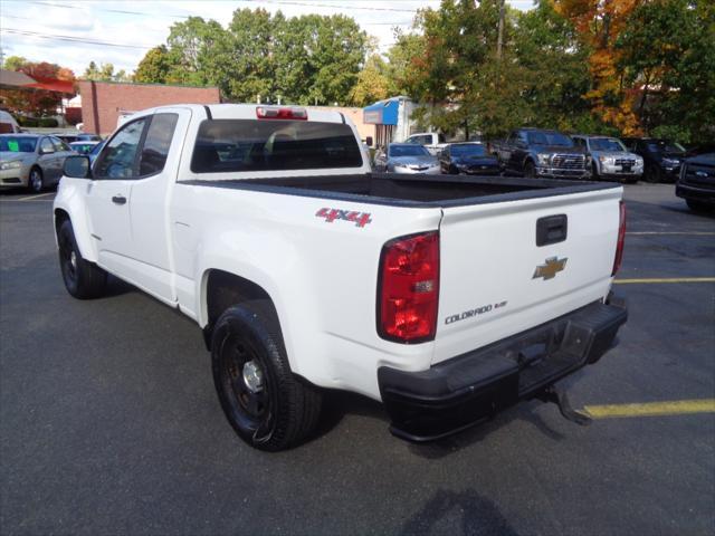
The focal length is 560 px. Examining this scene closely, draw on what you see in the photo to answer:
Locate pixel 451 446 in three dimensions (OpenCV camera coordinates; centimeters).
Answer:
(54, 102, 319)

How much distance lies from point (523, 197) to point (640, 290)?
15.3 ft

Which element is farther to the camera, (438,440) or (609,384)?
(609,384)

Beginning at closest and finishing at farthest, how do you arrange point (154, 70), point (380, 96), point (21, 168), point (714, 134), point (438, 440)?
point (438, 440) → point (21, 168) → point (714, 134) → point (380, 96) → point (154, 70)

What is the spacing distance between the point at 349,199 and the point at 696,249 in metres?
8.56

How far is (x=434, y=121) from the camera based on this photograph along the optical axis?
105 ft

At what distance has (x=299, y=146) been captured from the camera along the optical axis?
441 centimetres

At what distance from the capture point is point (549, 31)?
28.9 metres

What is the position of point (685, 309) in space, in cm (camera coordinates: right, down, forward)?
(340, 43, 578)

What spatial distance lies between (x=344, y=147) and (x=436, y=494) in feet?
9.71

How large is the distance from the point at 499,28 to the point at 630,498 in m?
29.6

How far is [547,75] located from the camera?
27516 mm

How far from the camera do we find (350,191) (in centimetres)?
475

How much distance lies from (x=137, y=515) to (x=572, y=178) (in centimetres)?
1830

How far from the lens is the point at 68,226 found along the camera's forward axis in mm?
5504

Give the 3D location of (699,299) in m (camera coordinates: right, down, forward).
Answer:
(3.79, 0.35, 6.16)

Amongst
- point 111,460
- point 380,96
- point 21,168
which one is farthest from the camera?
point 380,96

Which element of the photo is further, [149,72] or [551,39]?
[149,72]

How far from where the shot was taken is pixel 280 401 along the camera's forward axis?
9.12 ft

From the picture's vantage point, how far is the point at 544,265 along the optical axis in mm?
2734

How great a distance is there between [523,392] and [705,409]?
190 centimetres

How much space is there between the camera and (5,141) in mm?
15375
